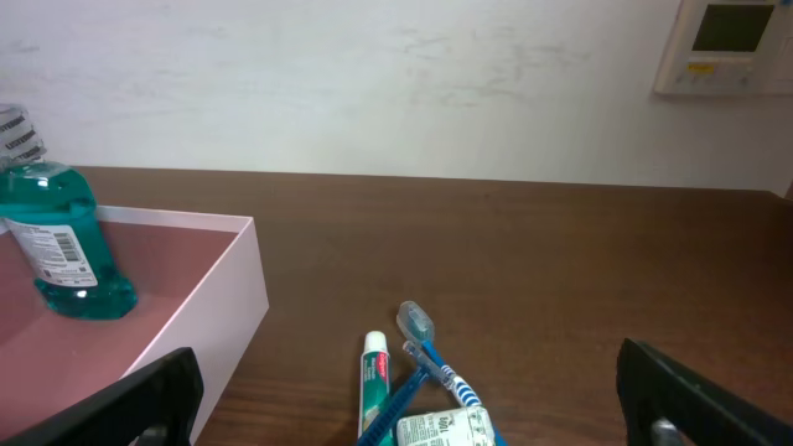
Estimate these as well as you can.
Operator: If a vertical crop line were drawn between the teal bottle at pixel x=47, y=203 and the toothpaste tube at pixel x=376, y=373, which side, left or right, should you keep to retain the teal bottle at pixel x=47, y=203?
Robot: Left.
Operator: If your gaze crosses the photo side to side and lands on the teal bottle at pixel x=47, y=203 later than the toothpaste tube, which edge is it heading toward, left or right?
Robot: Left.
